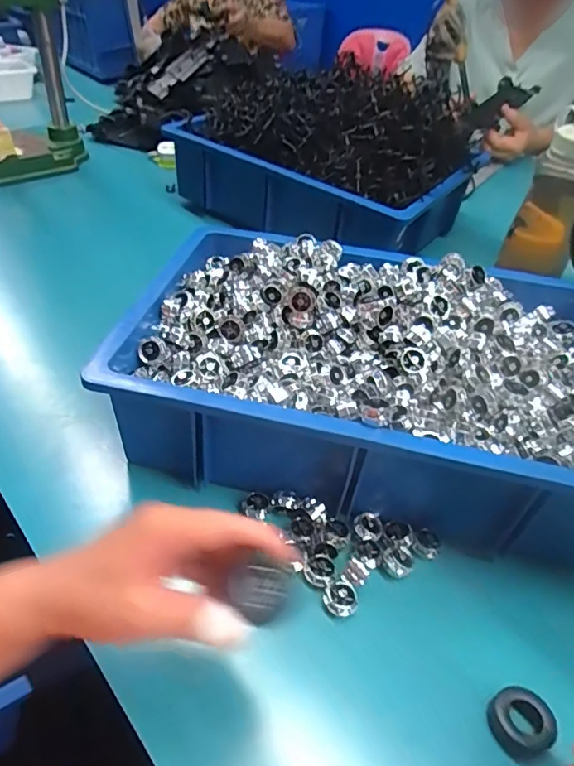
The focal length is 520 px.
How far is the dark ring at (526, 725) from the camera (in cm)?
32.8
